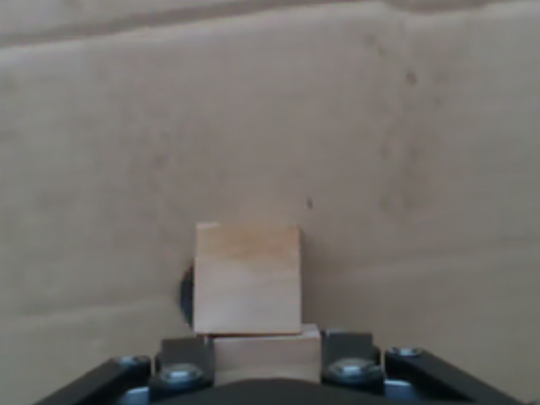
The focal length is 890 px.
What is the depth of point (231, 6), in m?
0.30
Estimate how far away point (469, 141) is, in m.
0.29
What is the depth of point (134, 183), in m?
0.29
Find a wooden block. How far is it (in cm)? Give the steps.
Pixel: (247, 300)
Opposite edges: (195, 279), (298, 279)
Size in the image = 298 − 195 = 103 px
Physical size ≈ 2.9 cm
Distance = focal length × physical size ÷ size in the image = 890 × 2.9 ÷ 103 = 25.1 cm
